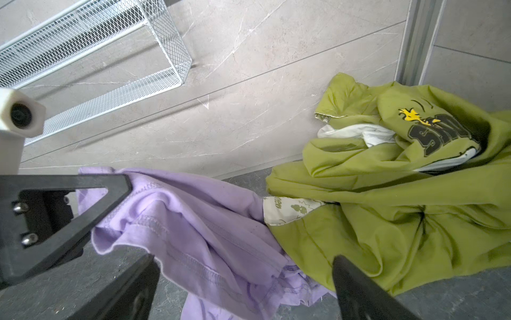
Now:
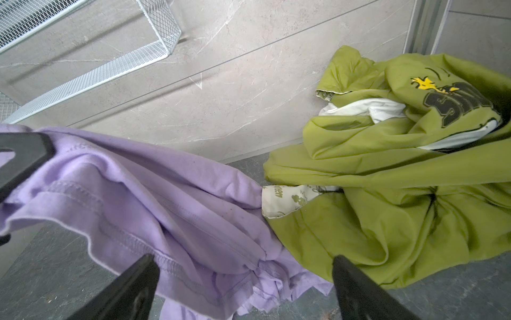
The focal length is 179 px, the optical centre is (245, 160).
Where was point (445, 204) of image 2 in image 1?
[432, 222]
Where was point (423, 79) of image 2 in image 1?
[409, 110]
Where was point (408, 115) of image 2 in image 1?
[397, 141]
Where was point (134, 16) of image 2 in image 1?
[149, 46]
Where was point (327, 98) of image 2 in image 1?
[325, 120]
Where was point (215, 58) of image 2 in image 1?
[222, 82]
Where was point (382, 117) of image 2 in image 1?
[375, 142]
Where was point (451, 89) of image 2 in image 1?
[433, 120]
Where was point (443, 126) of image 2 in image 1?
[425, 155]
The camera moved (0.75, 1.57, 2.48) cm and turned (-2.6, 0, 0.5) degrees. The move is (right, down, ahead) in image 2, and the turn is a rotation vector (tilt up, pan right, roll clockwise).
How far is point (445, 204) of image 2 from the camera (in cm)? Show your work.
Same point in image 1: (432, 222)
Lens distortion: small
Corrected for the turn = (432, 222) rotated by (2.6, 0, -0.5) degrees = (430, 211)
Disparity in x = 430 − 445 = -15 px
Pixels from centre = 430 − 245 = 185 px
Depth = (focal length × move right − pixels from centre × move ahead) ÷ disparity = (179 × 0.75 − 185 × 2.48) ÷ (-15) = (134.25 − 458.8) ÷ (-15) = -324.55 ÷ (-15) = 21.6 cm
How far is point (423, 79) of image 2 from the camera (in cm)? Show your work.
Same point in image 1: (409, 110)
Lens distortion: small, but non-square pixels can throw off triangulation
Depth by eye ≈ 21.8 cm
